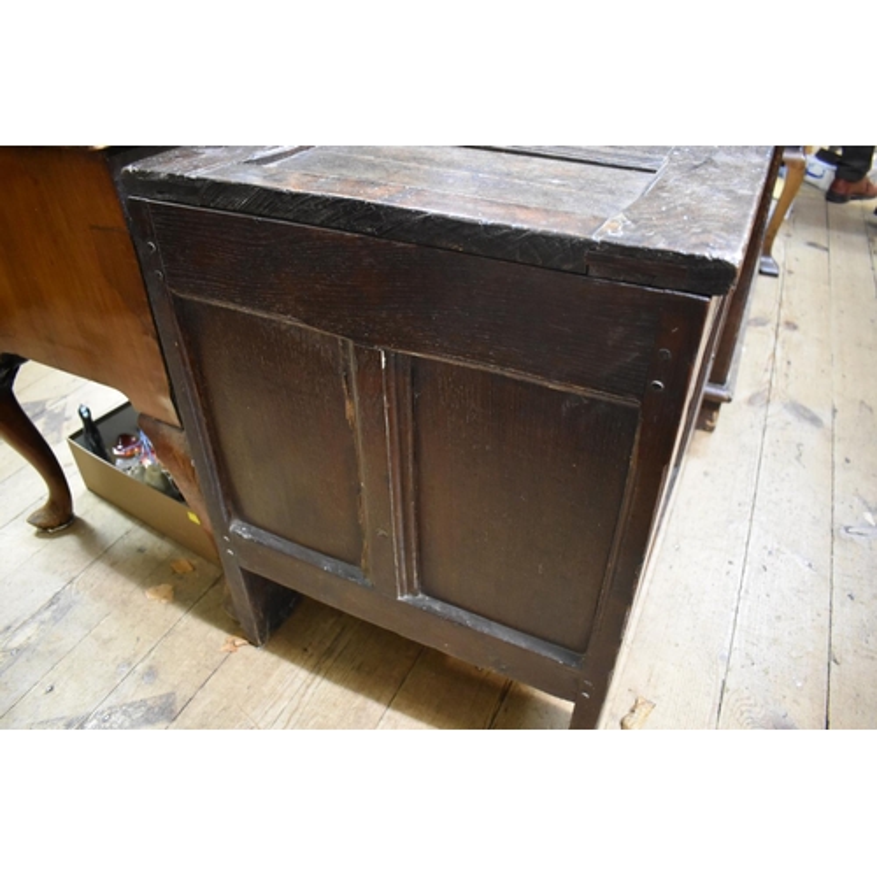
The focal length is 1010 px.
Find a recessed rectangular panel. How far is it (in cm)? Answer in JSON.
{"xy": [518, 497], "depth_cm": 102.4}
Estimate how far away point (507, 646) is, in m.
1.151
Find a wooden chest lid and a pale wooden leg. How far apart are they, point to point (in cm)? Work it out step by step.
Wooden chest lid: at (497, 199), depth: about 90.1 cm
Pale wooden leg: at (783, 204), depth: about 229.6 cm
Offset across the image: about 80.1 cm
Depth offset = 229.6 - 90.1 = 139.5 cm
Distance = sqrt(offset across the image^2 + depth offset^2) = sqrt(80.1^2 + 139.5^2) = 160.9 cm
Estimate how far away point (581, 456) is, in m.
0.956
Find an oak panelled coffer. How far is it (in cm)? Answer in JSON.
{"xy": [448, 377], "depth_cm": 97.4}
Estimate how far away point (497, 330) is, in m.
0.907
